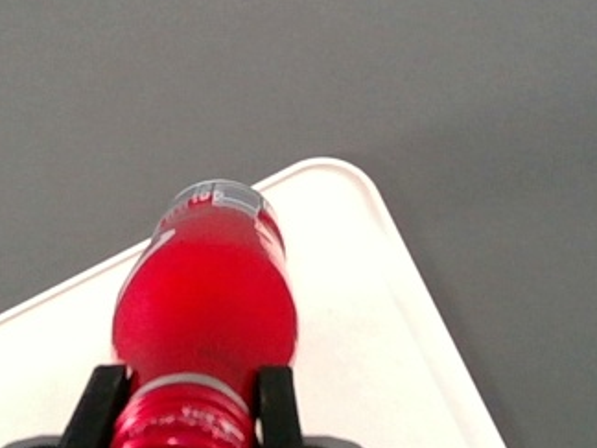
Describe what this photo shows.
A gripper's two black fingers are around a shiny red bottle at the bottom of the view. The bottle is over a cream-white tray with a rounded corner and a raised rim. The tray sits on a plain dark grey surface.
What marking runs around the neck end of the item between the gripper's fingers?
A pale grey band
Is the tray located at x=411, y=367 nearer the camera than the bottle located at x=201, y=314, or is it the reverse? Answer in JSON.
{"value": "bottle"}
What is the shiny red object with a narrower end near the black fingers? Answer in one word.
Bottle
